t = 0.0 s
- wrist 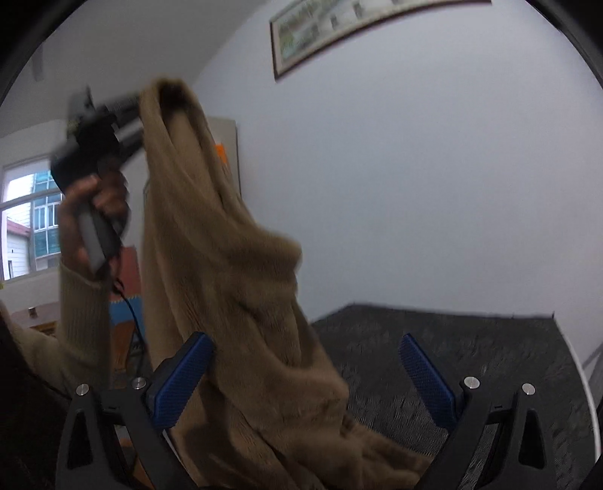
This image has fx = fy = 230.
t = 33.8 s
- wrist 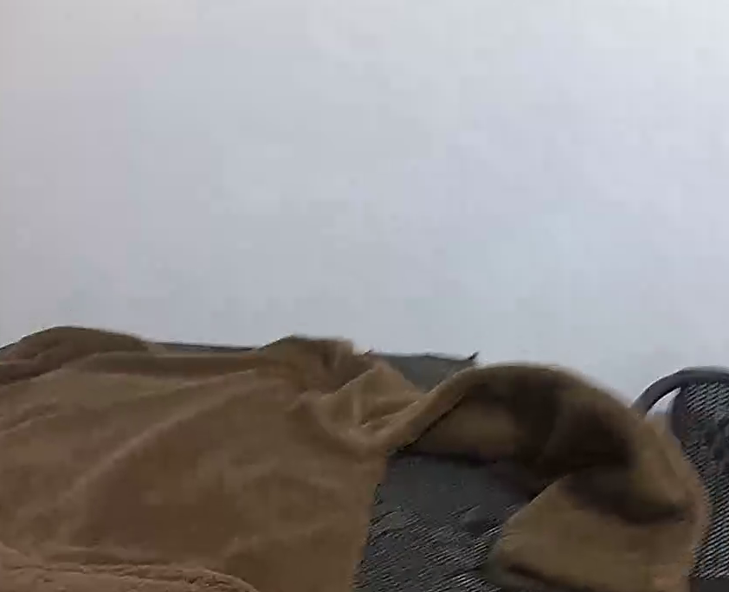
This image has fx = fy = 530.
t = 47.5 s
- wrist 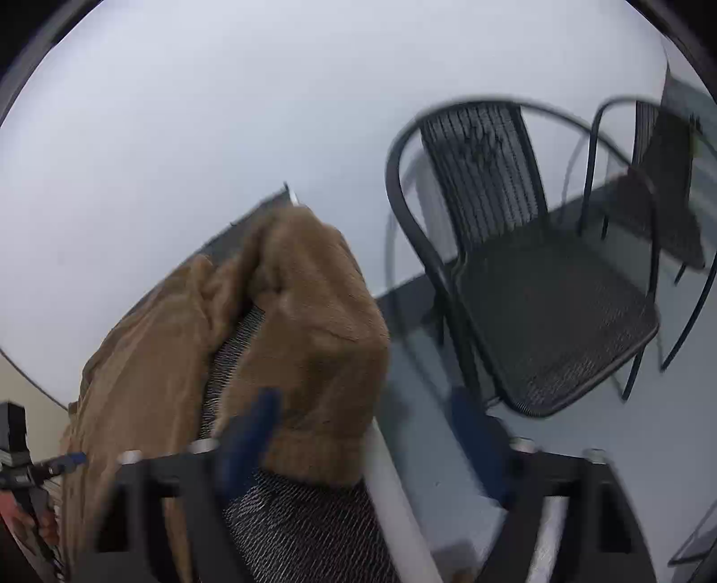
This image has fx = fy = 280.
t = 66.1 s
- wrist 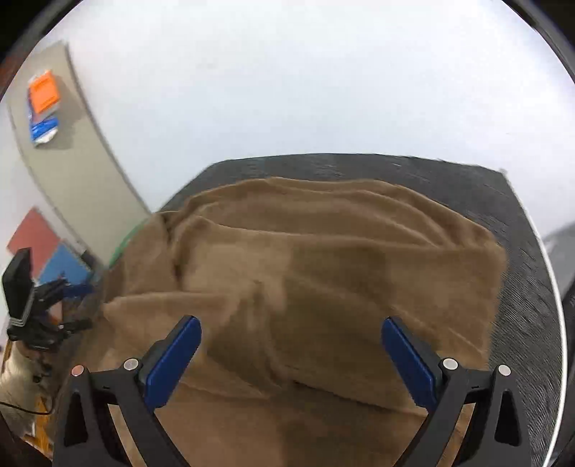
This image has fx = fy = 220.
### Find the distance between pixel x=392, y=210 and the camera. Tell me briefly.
Somewhere near 10.1 inches.

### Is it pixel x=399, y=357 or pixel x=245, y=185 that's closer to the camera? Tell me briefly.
Pixel x=399, y=357 is nearer the lens.

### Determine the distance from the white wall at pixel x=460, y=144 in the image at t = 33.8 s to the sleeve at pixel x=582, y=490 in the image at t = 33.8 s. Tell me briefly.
I get 21.6 inches.

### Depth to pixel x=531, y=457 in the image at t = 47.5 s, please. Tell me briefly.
I'd say 2.5 inches.

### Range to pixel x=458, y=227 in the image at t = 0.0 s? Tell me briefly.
Around 21.8 inches.

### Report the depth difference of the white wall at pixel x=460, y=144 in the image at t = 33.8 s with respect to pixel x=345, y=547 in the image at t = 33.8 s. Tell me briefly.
18.5 inches, approximately.

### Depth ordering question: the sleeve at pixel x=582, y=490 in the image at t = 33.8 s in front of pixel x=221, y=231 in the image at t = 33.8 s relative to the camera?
yep

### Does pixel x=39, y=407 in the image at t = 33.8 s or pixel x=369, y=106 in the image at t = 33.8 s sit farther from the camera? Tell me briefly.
I think pixel x=369, y=106 in the image at t = 33.8 s.

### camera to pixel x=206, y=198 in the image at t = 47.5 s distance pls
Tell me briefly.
19.7 inches.

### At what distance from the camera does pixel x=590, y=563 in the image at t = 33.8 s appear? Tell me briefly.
Roughly 8.4 inches from the viewpoint.

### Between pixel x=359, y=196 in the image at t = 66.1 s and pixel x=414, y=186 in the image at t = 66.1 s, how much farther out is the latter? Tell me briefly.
Depth difference is 2.0 inches.

